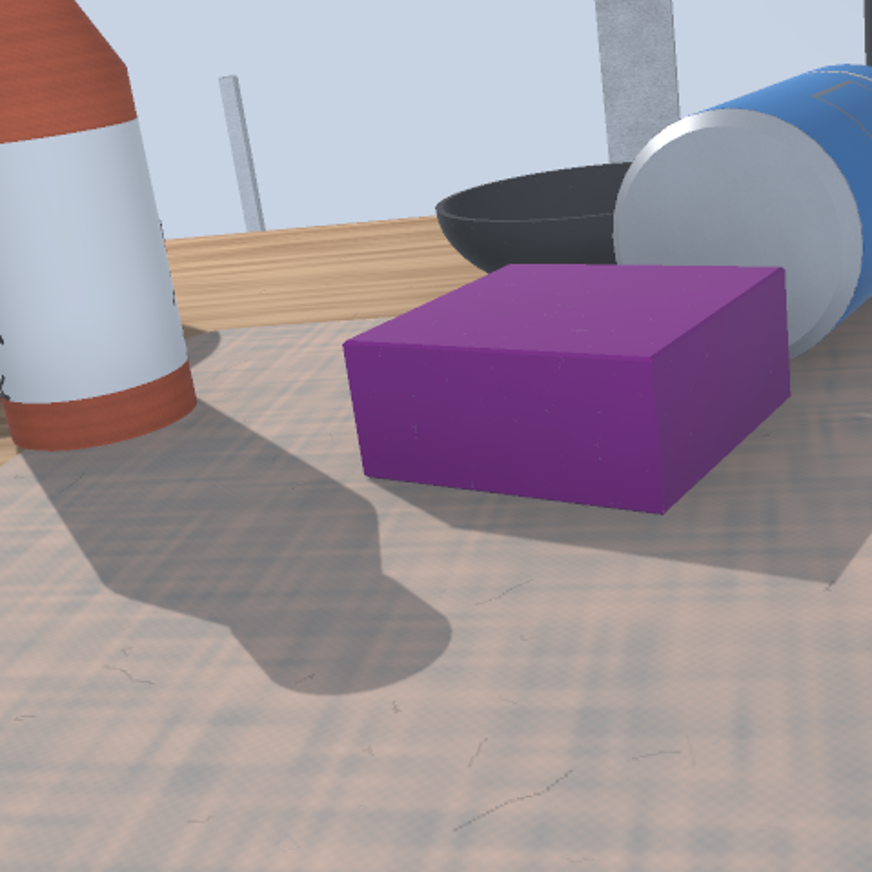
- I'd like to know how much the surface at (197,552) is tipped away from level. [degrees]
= 0
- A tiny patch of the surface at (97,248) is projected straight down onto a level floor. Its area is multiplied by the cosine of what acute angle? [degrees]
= 90
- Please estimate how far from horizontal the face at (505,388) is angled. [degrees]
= 90
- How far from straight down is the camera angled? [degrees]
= 71
